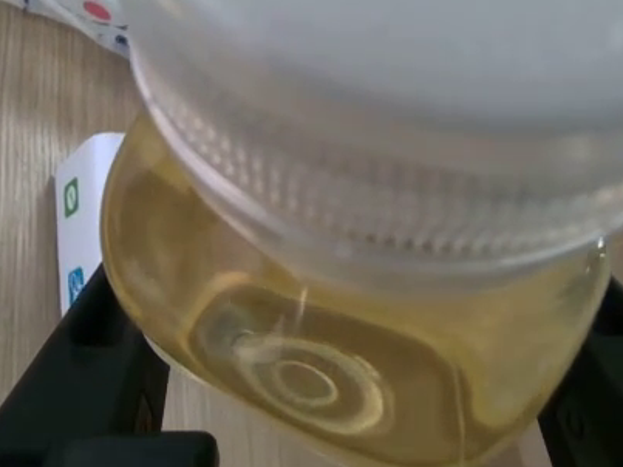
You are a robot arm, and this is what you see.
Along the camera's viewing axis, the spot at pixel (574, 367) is 82 mm out.
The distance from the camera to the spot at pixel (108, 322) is 86 mm.
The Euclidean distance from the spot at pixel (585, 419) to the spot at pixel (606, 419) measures 6 mm.
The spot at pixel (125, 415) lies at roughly 75 mm from the camera.
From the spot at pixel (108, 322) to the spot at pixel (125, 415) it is 18 mm.
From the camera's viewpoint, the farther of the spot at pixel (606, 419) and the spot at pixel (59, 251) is the spot at pixel (59, 251).
